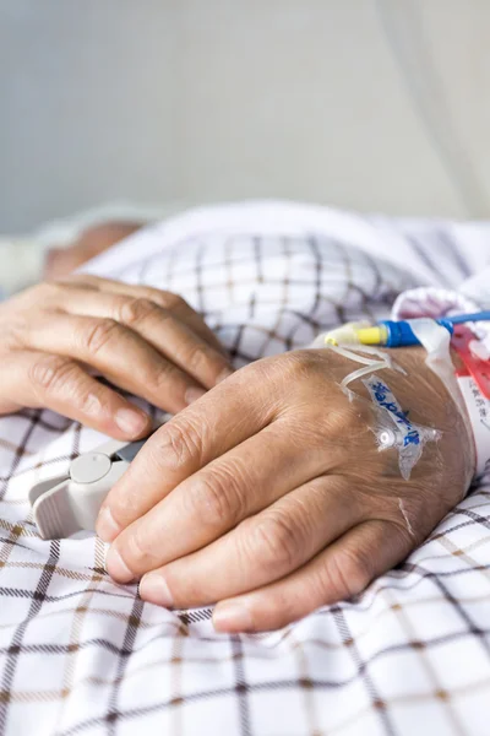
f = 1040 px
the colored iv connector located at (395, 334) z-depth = 0.47 meters
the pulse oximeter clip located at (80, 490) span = 0.06 meters
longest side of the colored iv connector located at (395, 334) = 0.04 meters
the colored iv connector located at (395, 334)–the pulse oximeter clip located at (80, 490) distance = 0.16 meters
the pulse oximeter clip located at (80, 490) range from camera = 0.41 meters
